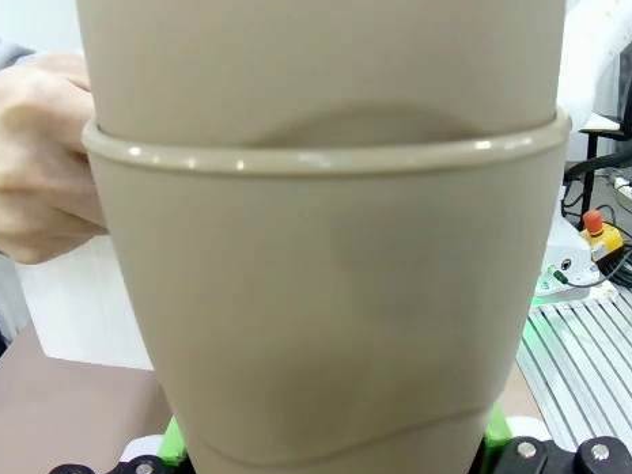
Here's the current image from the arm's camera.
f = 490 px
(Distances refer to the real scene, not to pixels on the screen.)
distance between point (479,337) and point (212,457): 52 mm
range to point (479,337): 70 mm
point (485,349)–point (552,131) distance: 34 mm
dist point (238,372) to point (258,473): 25 mm
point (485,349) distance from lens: 73 mm
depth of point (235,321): 64 mm
